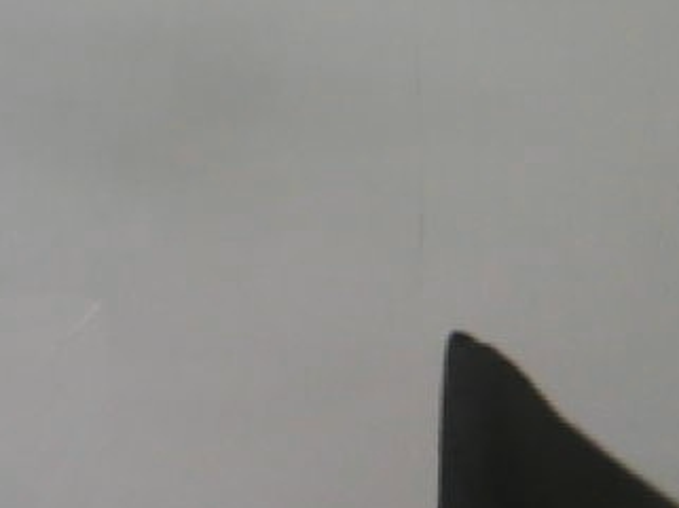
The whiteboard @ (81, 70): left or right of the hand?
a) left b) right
a)
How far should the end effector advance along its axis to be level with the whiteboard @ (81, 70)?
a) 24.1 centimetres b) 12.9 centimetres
a)
